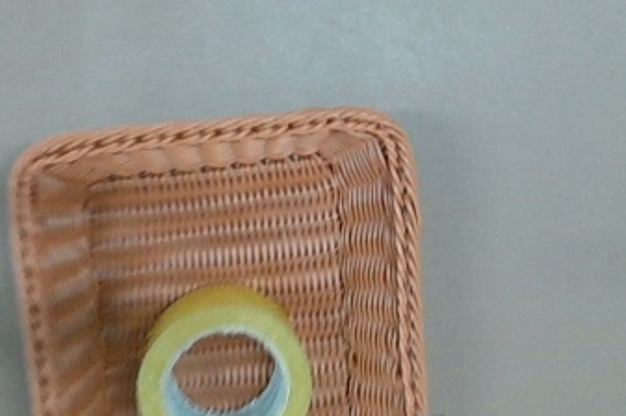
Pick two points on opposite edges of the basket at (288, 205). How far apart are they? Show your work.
Real size ≈ 24.5 cm
Opposite edges: (30, 371), (421, 357)
Apparent size = √((421 − 30)² + (371 − 357)²) = 391 px
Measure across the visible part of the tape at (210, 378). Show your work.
Real size ≈ 11.0 cm
Opposite edges: (138, 378), (311, 378)
Apparent size = 311 − 138 = 173 px
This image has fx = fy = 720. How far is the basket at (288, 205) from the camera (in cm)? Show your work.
Distance = focal length × real size / apparent size = 720 × 24.5 / 391 = 45.1 cm
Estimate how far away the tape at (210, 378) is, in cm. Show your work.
Distance = focal length × real size / apparent size = 720 × 11.0 / 173 = 45.8 cm
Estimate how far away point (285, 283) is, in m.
0.50
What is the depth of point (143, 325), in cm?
50.1
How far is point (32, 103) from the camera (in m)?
0.48
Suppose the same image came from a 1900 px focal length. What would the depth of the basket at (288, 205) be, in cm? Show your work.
Distance = focal length × real size / apparent size = 1900 × 24.5 / 391 = 119.1 cm
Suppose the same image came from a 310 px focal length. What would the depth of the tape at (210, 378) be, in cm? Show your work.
Distance = focal length × real size / apparent size = 310 × 11.0 / 173 = 19.7 cm
